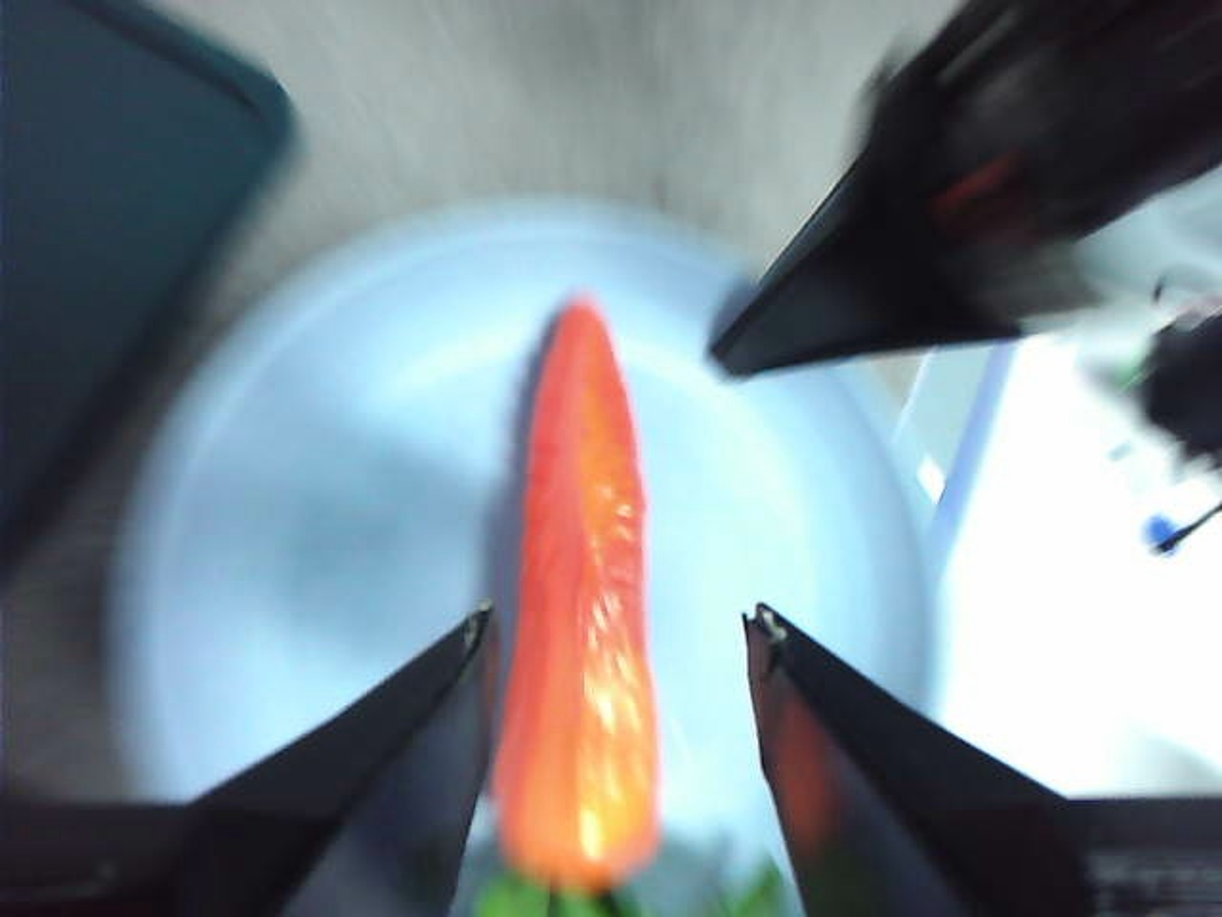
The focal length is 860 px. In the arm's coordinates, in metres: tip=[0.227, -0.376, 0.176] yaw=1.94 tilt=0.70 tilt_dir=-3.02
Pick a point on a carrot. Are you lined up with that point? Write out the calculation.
Carrot: at (575, 778)
Going straight down, the gripper lands at: (556, 678)
Error right in the image: about 0.005 m
Error up in the image: about -0.023 m
Image right, in the arm's axes = (cos(yaw), sin(yaw)) = (cos(1.94), sin(1.94)) = (-0.361, 0.933)
Image up, in the arm's axes = (-sin(yaw), cos(yaw)) = (-0.933, -0.361)
Move = error right * image right + error up * image up = 0.005 * (-0.361, 0.933) + (-0.023) * (-0.933, -0.361) = (0.020, 0.013) m
New position = tip + move = (0.227, -0.376) + (0.020, 0.013) = (0.247, -0.363) m
Length of the move = sqrt(0.020^2 + 0.013^2) = 0.024 m
Lined up (within 0.02 m)? 0.024 >= 0.02, so no
